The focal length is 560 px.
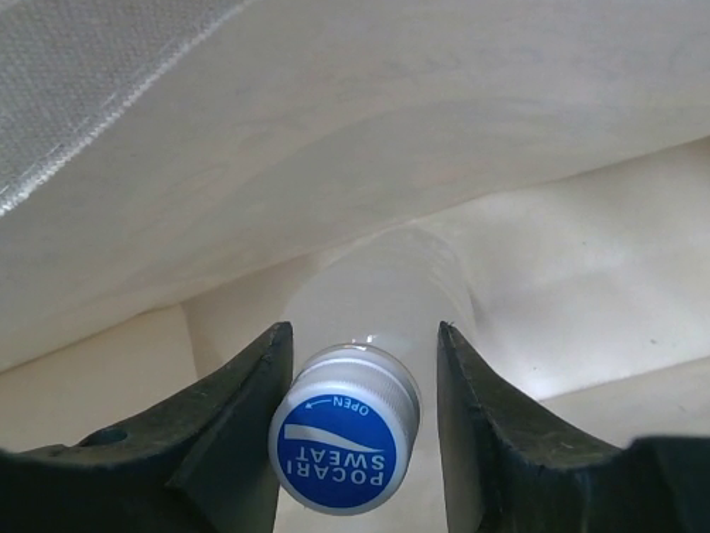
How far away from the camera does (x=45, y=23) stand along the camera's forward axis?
0.068m

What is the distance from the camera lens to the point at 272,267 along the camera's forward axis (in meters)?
0.321

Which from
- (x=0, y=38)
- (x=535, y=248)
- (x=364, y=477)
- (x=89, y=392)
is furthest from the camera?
(x=535, y=248)

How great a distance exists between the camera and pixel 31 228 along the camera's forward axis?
4.08 inches

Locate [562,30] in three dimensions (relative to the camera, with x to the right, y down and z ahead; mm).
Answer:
(39, -44, 101)

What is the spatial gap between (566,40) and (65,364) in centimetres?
22.2

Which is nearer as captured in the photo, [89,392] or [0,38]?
[0,38]

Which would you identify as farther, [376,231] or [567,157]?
[376,231]

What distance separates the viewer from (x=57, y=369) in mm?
230

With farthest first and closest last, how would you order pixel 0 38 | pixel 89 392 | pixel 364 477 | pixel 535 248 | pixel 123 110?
1. pixel 535 248
2. pixel 89 392
3. pixel 364 477
4. pixel 123 110
5. pixel 0 38

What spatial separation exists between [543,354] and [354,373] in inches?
8.50

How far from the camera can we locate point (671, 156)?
0.274 m

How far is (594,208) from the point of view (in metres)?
0.287

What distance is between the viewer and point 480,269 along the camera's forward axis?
304 mm

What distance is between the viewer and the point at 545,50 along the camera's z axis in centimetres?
10.9

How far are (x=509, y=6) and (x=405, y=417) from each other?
0.080 metres

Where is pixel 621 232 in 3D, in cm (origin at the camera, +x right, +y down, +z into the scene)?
(14.1, -1.8, 28.6)

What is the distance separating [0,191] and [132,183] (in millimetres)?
28

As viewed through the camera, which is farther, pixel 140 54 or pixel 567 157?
pixel 567 157

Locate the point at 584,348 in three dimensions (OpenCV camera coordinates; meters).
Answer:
(0.127, 0.045, 0.299)

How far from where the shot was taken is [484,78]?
0.124m

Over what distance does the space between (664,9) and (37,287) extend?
0.481 feet

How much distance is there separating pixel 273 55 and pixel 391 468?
0.267ft
